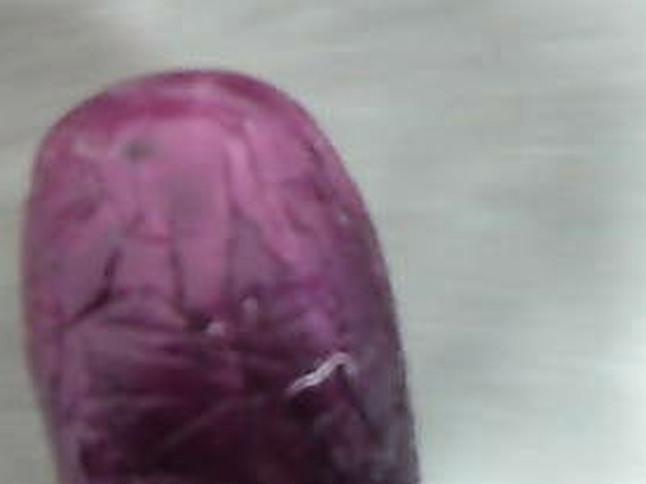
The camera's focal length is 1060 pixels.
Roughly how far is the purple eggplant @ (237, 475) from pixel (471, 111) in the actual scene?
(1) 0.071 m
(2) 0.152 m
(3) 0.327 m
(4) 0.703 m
1
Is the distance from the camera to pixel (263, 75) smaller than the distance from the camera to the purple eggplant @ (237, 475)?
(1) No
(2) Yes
1
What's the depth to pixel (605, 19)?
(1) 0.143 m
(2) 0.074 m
1
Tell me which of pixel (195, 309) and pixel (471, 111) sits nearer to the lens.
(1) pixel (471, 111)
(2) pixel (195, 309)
2
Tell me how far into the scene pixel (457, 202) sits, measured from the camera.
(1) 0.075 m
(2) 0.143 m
2
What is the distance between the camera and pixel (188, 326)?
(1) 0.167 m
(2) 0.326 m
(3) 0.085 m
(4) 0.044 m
3
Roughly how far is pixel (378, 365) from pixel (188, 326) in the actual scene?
0.018 m
